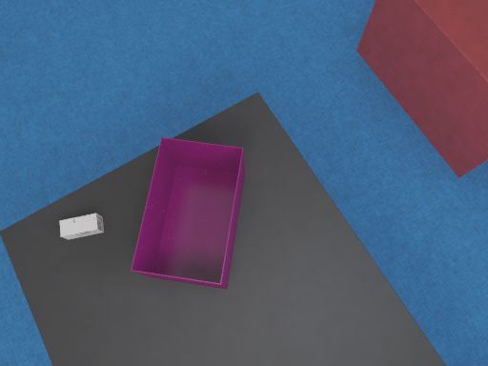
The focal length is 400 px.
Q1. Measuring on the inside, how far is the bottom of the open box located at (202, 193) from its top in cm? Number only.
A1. 19.1

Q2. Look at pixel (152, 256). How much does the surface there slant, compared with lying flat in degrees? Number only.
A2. 90

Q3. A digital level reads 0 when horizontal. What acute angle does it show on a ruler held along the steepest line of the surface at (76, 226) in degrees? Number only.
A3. 0

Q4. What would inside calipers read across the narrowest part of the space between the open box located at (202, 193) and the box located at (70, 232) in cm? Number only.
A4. 15.9

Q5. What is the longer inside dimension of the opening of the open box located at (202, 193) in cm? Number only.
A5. 32.0

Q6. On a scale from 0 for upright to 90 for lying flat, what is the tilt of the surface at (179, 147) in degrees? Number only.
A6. 0

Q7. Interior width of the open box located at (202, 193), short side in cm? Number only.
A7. 19.9

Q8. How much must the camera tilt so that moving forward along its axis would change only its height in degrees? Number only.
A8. 18

